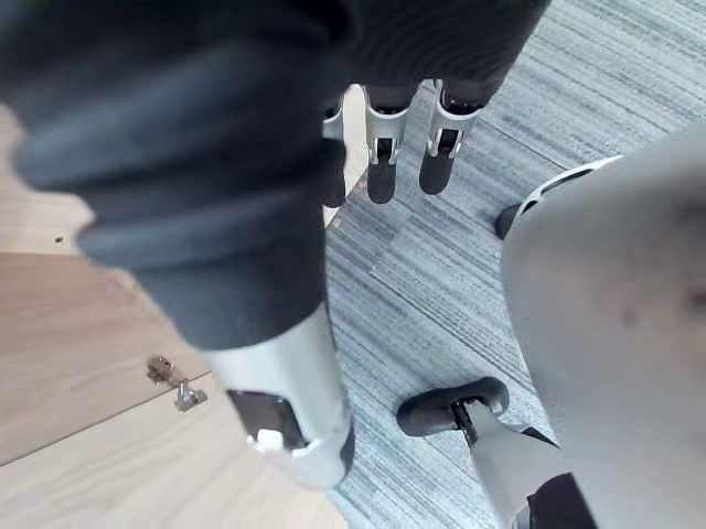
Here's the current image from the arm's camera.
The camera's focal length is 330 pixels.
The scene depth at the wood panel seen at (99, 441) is 371mm.
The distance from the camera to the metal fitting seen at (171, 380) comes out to 508mm.
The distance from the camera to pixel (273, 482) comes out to 509mm.
